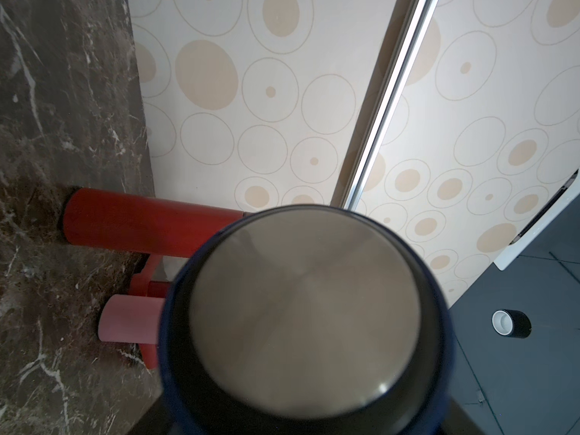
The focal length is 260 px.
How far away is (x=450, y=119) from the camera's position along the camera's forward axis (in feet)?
1.640

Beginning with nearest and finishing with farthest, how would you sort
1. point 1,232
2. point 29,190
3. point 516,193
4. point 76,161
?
point 1,232
point 29,190
point 76,161
point 516,193

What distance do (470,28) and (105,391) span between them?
32.71 inches

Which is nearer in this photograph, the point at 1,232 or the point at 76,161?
the point at 1,232

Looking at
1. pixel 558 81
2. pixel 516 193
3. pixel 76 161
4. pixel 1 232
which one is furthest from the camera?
pixel 516 193

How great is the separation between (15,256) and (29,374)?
12.4cm

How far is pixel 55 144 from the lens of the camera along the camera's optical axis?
26.7 centimetres

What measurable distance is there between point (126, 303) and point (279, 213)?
0.425 metres

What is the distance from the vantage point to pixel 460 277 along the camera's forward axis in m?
0.808

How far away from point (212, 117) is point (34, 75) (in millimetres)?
286

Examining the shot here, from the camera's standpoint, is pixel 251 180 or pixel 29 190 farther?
pixel 251 180

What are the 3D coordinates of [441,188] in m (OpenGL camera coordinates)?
(0.363, 0.065, -0.598)

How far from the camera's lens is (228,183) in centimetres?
59.1

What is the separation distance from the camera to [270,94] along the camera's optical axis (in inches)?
18.71

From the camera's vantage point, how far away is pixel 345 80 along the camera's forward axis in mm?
459

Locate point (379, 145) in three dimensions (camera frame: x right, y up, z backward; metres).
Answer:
(0.177, 0.132, -0.495)

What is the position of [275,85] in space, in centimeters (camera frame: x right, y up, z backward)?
(-2.6, 22.5, -46.5)

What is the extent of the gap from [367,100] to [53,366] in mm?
583

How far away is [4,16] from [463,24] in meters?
0.564

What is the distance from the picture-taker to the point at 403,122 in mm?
504

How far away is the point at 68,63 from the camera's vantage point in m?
0.269

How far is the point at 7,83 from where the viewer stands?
21.1 cm

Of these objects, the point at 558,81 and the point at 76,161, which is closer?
the point at 76,161
